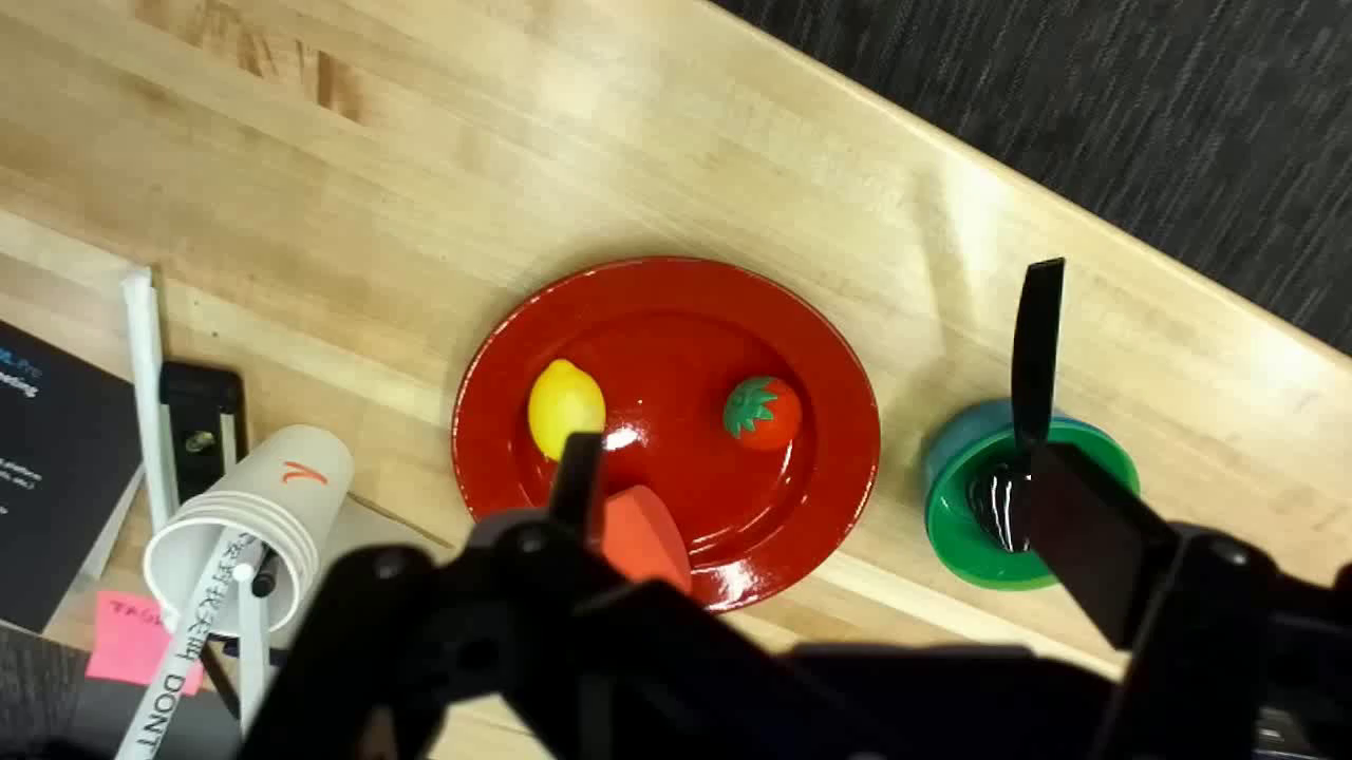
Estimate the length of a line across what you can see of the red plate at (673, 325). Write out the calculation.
Actual size: about 25.1 cm
Edge pixels: (482, 346), (868, 493)
Apparent size = sqrt((868 - 482)^2 + (493 - 346)^2) = 413 px
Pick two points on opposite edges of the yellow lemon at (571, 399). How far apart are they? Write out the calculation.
Actual size: about 4.6 cm
Edge pixels: (530, 426), (596, 383)
Apparent size = sqrt((596 - 530)^2 + (426 - 383)^2) = 79 px
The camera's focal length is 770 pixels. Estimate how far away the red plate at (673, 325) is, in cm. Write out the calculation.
Distance = focal length * actual size / apparent size = 770 * 25.1 / 413 = 46.8 cm
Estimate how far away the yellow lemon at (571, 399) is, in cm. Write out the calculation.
Distance = focal length * actual size / apparent size = 770 * 4.6 / 79 = 44.8 cm
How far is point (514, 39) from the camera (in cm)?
38.4
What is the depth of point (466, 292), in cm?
44.1
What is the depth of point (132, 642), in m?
0.550
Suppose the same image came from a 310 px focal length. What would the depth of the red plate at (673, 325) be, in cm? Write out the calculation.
Distance = focal length * actual size / apparent size = 310 * 25.1 / 413 = 18.8 cm
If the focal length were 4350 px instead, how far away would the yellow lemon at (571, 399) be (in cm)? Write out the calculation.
Distance = focal length * actual size / apparent size = 4350 * 4.6 / 79 = 253.3 cm
